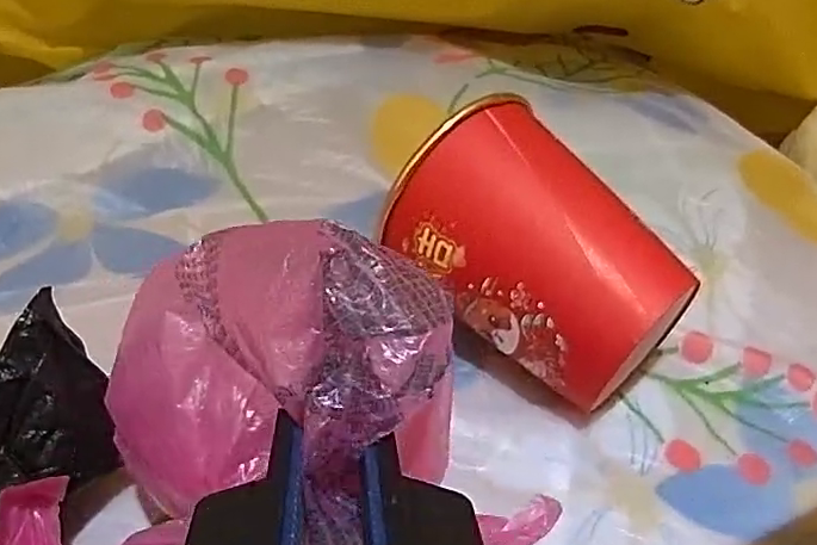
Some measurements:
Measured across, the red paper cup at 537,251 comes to 6 centimetres.
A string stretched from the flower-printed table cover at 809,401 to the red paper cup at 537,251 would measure 12 centimetres.
